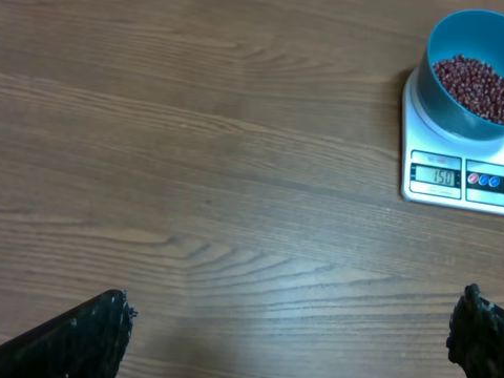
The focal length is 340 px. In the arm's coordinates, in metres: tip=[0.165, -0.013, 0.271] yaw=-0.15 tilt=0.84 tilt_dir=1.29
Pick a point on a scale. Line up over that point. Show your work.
Scale: pixel (462, 181)
Where the gripper would land: (254, 319)
Offset right in the image ≈ 0.249 m
Offset up in the image ≈ 0.165 m
Image right, in the arm's axes = (cos(yaw), sin(yaw)) = (cos(-0.15), sin(-0.15)) = (0.989, -0.149)
Image up, in the arm's axes = (-sin(yaw), cos(yaw)) = (0.149, 0.989)
Move = offset right * image right + offset up * image up = 0.249 * (0.989, -0.149) + 0.165 * (0.149, 0.989) = (0.271, 0.126) m
Target = tip + move = (0.165, -0.013) + (0.271, 0.126) = (0.436, 0.113) m
Length of the move = sqrt(0.271^2 + 0.126^2) = 0.299 m
Lined up before moving (within 0.02 m)? 0.299 >= 0.02, so no
